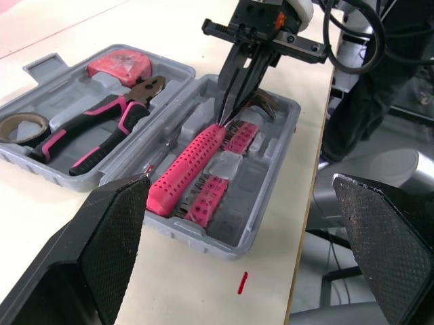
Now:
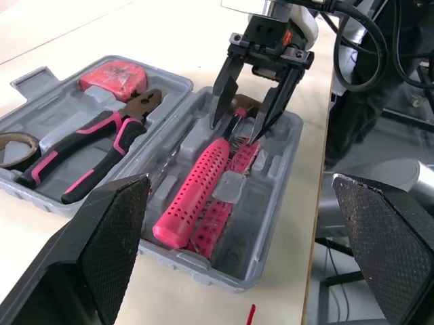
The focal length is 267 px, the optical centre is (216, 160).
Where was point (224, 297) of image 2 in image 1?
[218, 264]
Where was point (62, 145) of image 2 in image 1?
[70, 125]
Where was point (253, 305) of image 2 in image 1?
[245, 273]
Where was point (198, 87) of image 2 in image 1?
[200, 74]
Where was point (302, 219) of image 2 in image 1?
[297, 198]
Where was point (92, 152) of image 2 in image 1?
[98, 132]
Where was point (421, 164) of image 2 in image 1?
[421, 155]
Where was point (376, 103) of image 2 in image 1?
[383, 99]
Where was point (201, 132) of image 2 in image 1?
[202, 115]
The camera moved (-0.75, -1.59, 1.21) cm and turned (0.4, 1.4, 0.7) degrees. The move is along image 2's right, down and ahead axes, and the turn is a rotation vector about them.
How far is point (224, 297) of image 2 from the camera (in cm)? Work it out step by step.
Match in image 1: (218, 264)
Lens distortion: small
Without the rotation = (218, 264) rotated by (-0.4, -1.4, -0.7) degrees = (213, 266)
Shift in y = 266 - 297 = -31 px
Pixels from centre = 266 - 160 = 106 px
Depth = (focal length * move down - pixels from centre * move ahead) / shift = (267 * (-1.59) - 106 * 1.21) / (-31) = (-424.53 - 128.26) / (-31) = -552.79 / (-31) = 17.8 cm
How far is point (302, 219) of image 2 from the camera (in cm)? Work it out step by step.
Match in image 1: (297, 198)
Lens distortion: small
Without the rotation = (297, 198) rotated by (-0.4, -1.4, -0.7) degrees = (290, 199)
Shift in y = 199 - 219 = -20 px
Pixels from centre = 199 - 160 = 39 px
Depth = (focal length * move down - pixels from centre * move ahead) / shift = (267 * (-1.59) - 39 * 1.21) / (-20) = (-424.53 - 47.19) / (-20) = -471.72 / (-20) = 23.6 cm
